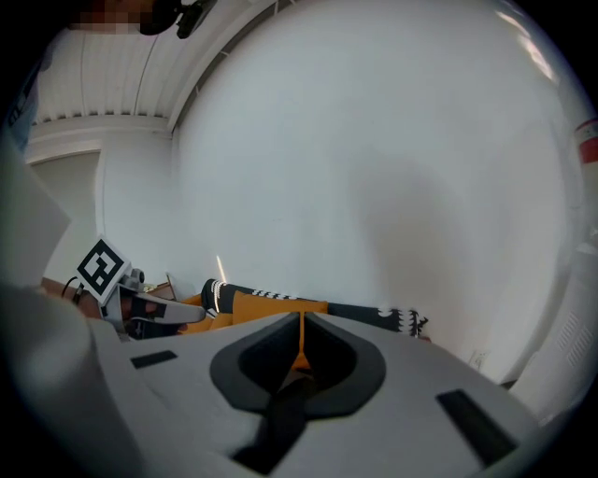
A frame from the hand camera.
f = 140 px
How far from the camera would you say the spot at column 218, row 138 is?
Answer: Close to 80.1 cm.
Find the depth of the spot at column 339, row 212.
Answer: That's 45.8 cm.
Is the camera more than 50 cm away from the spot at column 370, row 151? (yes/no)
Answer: no
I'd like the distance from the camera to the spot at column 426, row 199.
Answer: About 30.6 cm.
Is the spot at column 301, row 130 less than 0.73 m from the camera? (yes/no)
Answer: yes
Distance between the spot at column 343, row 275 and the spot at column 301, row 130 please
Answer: Around 58.1 cm, point to point.
